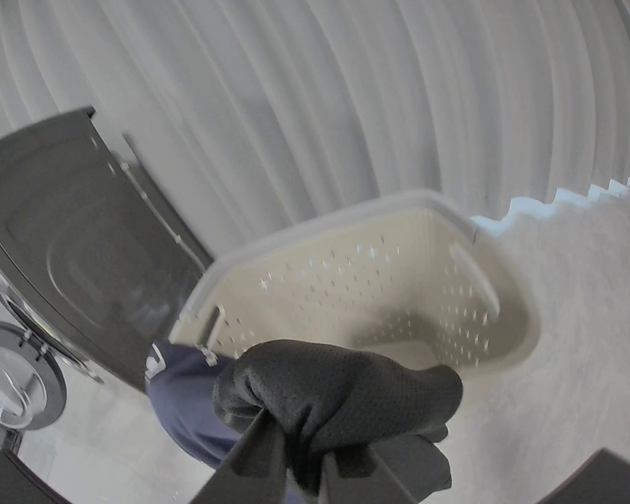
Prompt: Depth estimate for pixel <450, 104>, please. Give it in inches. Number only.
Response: 18.8

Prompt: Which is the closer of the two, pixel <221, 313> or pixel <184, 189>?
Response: pixel <221, 313>

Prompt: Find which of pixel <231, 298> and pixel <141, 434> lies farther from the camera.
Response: pixel <141, 434>

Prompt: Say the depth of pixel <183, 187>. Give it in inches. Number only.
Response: 25.2

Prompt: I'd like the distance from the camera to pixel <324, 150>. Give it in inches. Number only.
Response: 23.2

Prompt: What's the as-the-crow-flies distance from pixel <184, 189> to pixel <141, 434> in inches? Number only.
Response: 34.6

